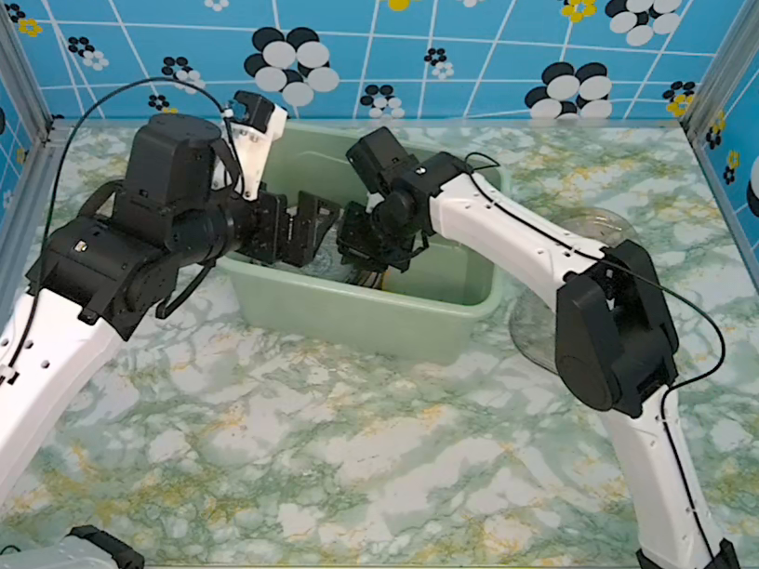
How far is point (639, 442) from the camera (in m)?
0.601
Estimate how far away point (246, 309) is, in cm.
96.0
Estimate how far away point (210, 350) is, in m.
0.958
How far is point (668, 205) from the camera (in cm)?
111.0
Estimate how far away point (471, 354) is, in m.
0.950
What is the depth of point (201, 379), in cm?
92.8
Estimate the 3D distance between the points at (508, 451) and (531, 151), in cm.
52.9
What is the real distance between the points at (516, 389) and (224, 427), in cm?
39.1
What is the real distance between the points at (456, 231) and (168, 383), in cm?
46.8
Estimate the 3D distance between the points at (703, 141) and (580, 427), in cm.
64.6
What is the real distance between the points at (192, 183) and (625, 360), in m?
0.388
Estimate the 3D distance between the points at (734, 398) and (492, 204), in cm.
51.8
